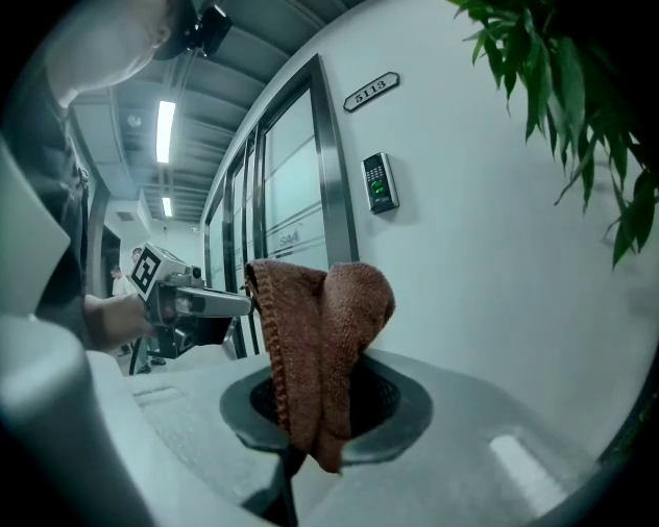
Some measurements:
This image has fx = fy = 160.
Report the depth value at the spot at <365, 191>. 50.4 cm
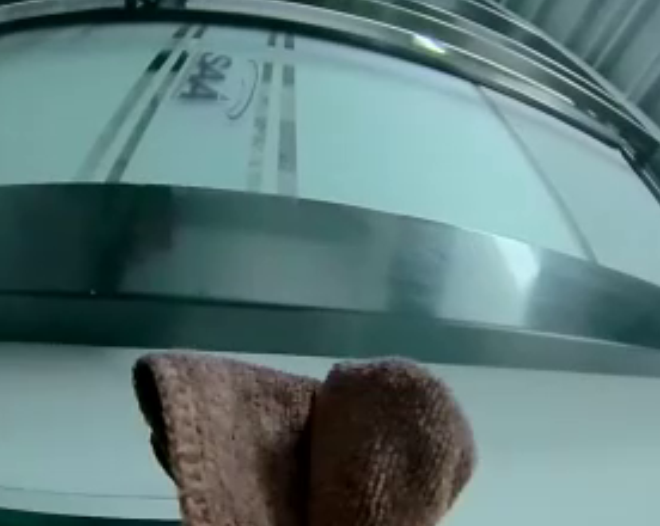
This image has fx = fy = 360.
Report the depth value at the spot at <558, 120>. 92.6 cm
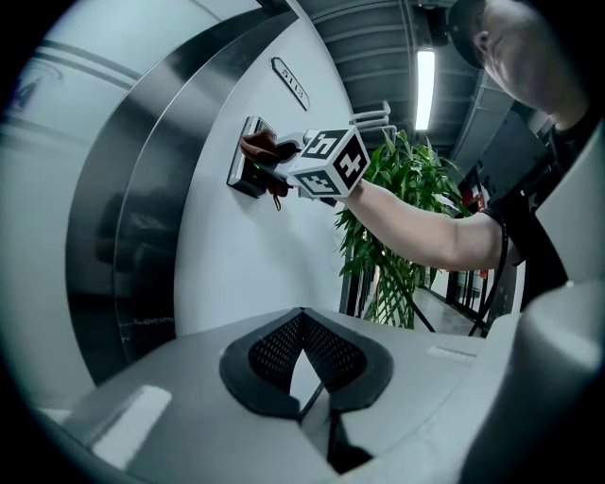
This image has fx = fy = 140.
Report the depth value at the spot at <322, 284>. 69.0 cm
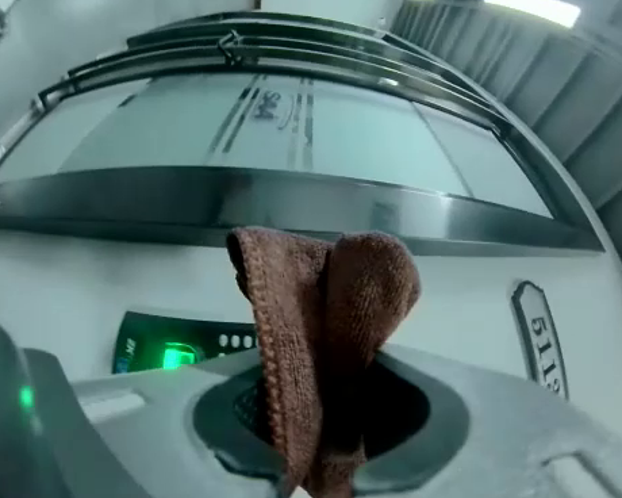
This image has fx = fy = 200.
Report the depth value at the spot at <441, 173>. 45.2 cm
